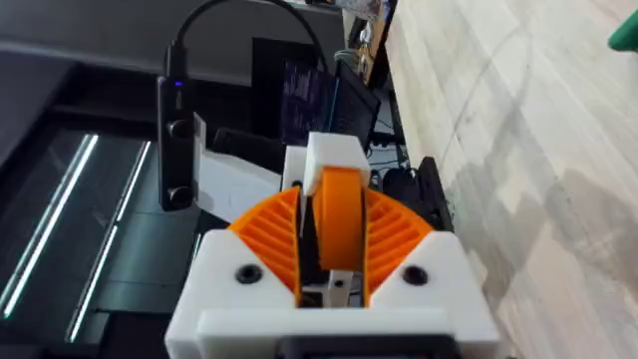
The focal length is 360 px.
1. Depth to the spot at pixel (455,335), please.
The spot at pixel (455,335) lies at roughly 0.10 m from the camera.
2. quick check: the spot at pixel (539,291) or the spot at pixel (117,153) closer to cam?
Of the two, the spot at pixel (539,291) and the spot at pixel (117,153), the one nearest the camera is the spot at pixel (539,291).
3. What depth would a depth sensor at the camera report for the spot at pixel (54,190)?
The spot at pixel (54,190) lies at roughly 2.92 m from the camera.
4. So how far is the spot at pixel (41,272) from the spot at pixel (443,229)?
Measured in 3D, the distance from the spot at pixel (41,272) to the spot at pixel (443,229) is 3.30 m.
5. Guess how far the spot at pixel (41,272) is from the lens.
The camera's distance to the spot at pixel (41,272) comes out to 2.73 m.
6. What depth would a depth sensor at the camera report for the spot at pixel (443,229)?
The spot at pixel (443,229) sits 0.41 m from the camera.
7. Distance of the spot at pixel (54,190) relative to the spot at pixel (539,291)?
A straight line from the spot at pixel (539,291) to the spot at pixel (54,190) would be 3.52 m long.
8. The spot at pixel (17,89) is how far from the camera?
By my estimate, the spot at pixel (17,89) is 2.87 m from the camera.
